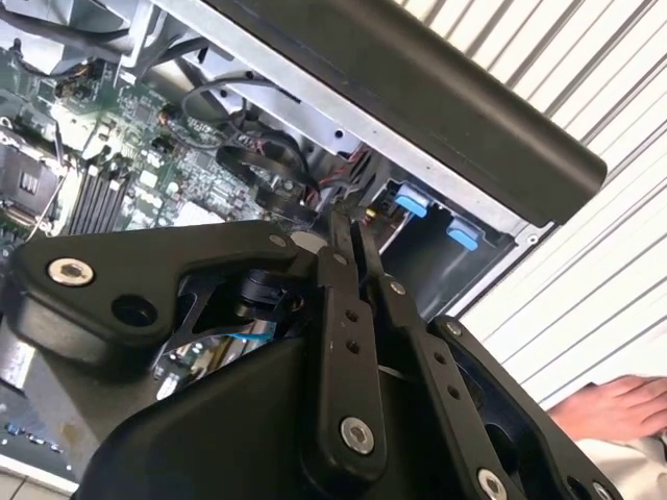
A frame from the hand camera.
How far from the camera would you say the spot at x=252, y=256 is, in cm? 10
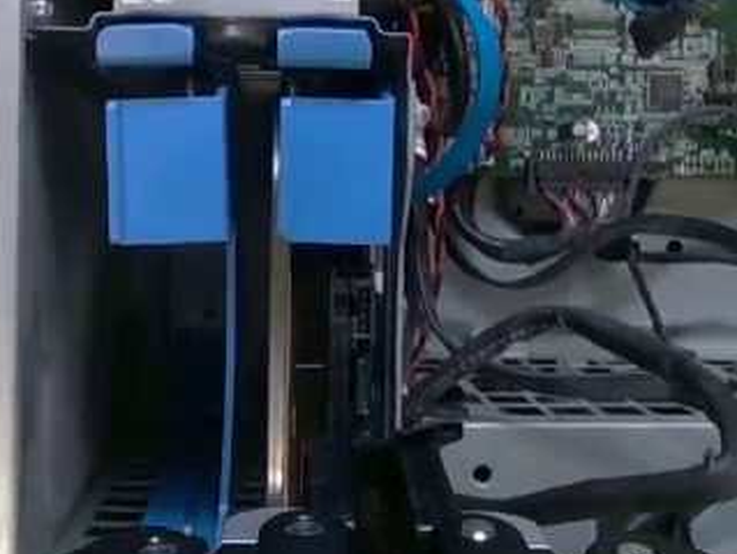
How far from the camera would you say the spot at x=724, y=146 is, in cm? 32
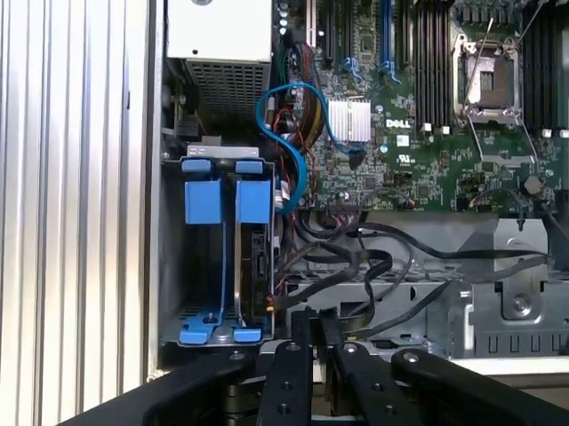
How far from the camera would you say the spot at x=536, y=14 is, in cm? 38
